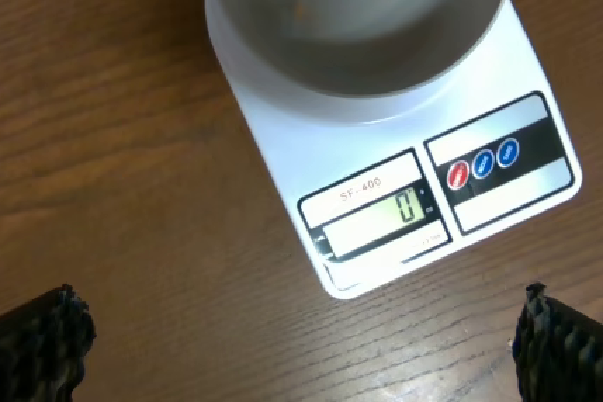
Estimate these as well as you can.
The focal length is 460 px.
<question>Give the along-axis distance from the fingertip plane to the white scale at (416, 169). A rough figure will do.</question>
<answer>About 0.14 m.</answer>
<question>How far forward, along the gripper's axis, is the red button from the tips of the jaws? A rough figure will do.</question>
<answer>About 0.14 m.</answer>
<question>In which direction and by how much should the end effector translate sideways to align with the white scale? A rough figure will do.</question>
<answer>Right: 0.06 m.</answer>
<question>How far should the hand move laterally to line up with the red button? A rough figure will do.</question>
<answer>Right: 0.08 m.</answer>
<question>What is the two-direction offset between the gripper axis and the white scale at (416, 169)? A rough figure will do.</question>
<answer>Right: 0.06 m and down: 0.04 m.</answer>
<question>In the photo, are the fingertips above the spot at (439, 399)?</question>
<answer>Yes.</answer>
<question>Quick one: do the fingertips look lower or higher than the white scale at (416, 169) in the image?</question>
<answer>Lower.</answer>
